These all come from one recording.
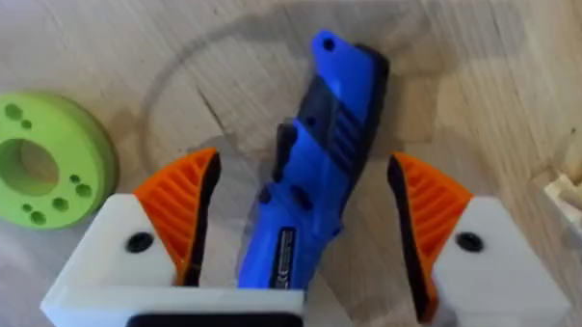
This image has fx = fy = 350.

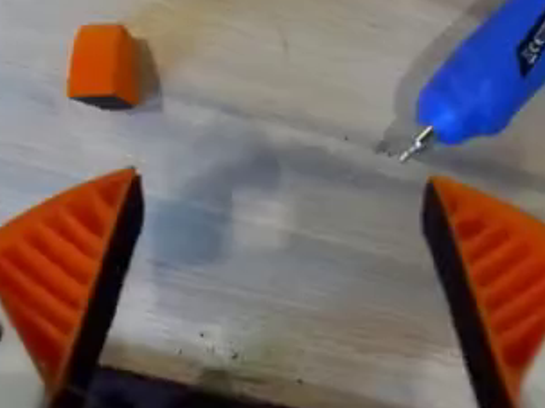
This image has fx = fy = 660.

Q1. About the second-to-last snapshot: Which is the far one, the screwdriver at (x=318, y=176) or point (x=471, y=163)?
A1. point (x=471, y=163)

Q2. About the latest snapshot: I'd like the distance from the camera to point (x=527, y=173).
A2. approximately 37.9 centimetres

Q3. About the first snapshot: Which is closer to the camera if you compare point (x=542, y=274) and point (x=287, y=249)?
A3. point (x=542, y=274)

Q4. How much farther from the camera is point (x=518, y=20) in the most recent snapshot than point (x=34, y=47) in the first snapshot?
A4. 12.3 centimetres

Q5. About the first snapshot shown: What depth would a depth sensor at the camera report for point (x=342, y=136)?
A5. approximately 18.8 centimetres

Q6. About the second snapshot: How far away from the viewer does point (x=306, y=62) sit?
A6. approximately 36.4 centimetres

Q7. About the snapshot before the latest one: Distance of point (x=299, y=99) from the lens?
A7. approximately 21.9 centimetres

